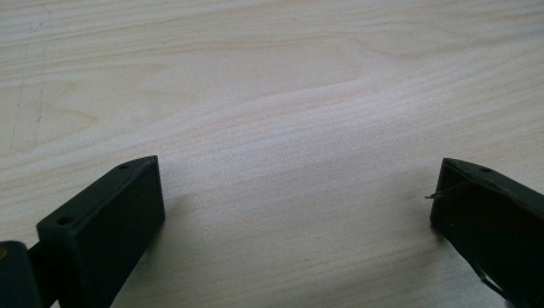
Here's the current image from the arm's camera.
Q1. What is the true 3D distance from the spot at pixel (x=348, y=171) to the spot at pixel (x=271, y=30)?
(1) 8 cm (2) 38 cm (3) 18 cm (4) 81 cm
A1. (1) 8 cm

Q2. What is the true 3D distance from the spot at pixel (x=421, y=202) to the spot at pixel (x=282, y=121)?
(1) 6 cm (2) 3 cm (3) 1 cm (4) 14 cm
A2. (1) 6 cm

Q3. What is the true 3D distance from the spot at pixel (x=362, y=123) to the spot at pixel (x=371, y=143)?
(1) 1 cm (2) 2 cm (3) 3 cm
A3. (1) 1 cm

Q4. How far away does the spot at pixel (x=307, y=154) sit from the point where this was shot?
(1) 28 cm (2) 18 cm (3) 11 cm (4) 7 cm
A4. (3) 11 cm

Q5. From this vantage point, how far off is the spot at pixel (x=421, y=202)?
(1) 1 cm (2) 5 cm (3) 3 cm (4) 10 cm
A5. (4) 10 cm

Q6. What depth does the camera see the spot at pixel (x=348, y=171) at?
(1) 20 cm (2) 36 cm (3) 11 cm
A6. (3) 11 cm

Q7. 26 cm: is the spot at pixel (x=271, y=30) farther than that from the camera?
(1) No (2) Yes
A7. (1) No

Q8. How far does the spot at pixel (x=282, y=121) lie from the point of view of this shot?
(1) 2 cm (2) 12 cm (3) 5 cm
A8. (2) 12 cm

